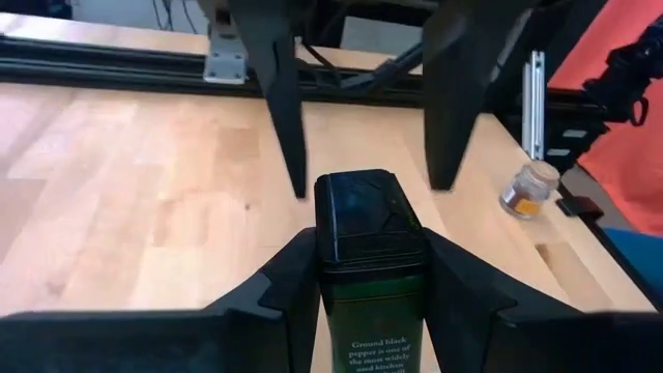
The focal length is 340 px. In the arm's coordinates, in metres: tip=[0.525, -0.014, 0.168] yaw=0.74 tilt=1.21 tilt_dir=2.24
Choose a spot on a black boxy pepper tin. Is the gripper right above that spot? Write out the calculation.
Black boxy pepper tin: pixel (365, 224)
Going straight down, the gripper lands at: (365, 248)
Gap right in the image ≈ -0.004 m
Gap up in the image ≈ -0.003 m
Image right, in the arm's axes = (cos(yaw), sin(yaw)) = (cos(0.74), sin(0.74)) = (0.738, 0.674)
Image up, in the arm's axes = (-sin(yaw), cos(yaw)) = (-0.674, 0.738)
Move = gap right * image right + gap up * image up = -0.004 * (0.738, 0.674) + (-0.003) * (-0.674, 0.738) = (-0.001, -0.005) m
Target = tip + move = (0.525, -0.014) + (-0.001, -0.005) = (0.524, -0.019) m
Length of the move = sqrt((-0.001)^2 + (-0.005)^2) = 0.005 m
Lined up (within 0.02 m)? 0.005 < 0.02, so yes
